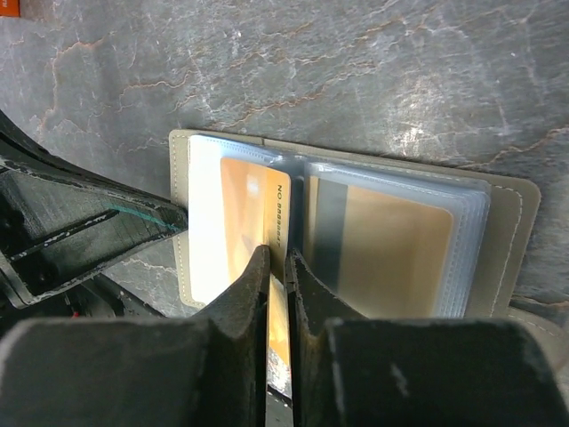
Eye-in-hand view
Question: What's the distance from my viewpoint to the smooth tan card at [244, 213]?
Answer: 15.9 cm, roughly.

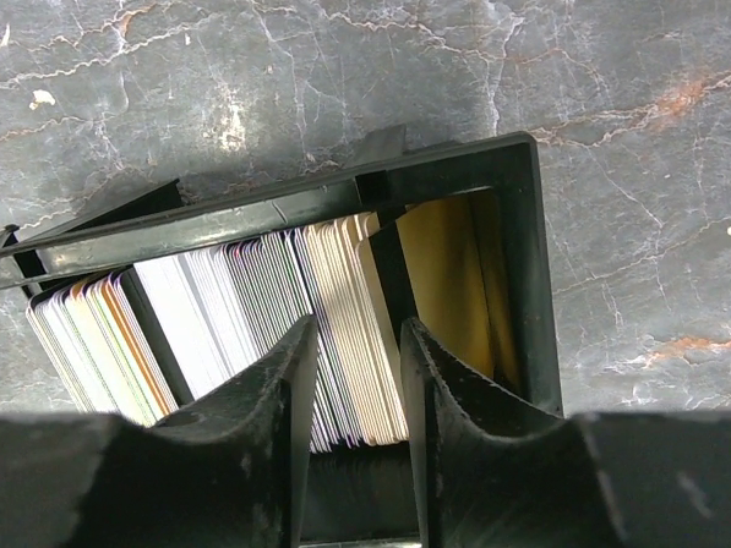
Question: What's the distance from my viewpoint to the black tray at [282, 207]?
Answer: 10.4 cm, roughly.

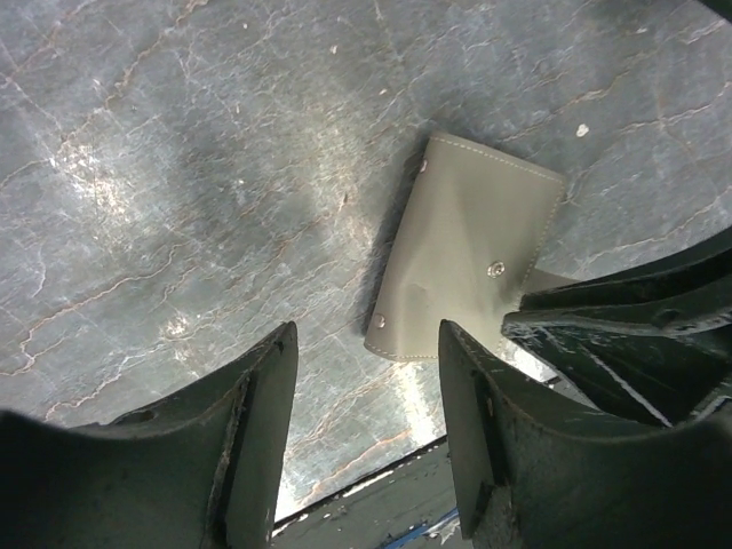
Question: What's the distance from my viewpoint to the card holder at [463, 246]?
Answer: 20.7 cm, roughly.

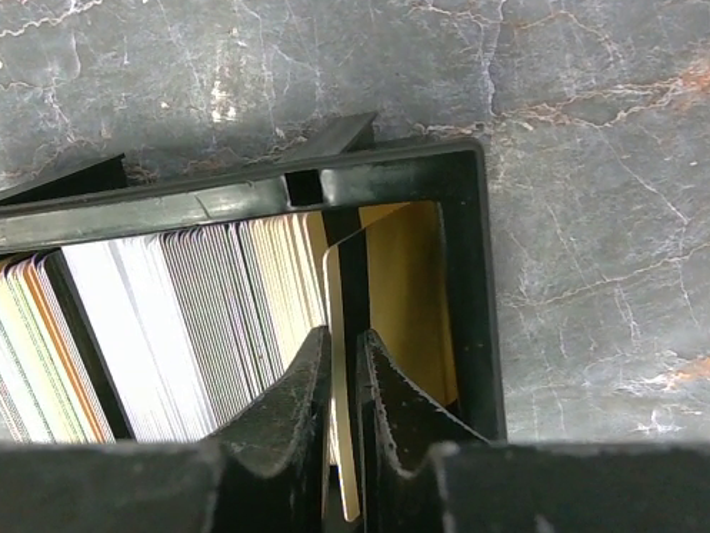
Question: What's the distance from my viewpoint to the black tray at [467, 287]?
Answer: 12.4 cm, roughly.

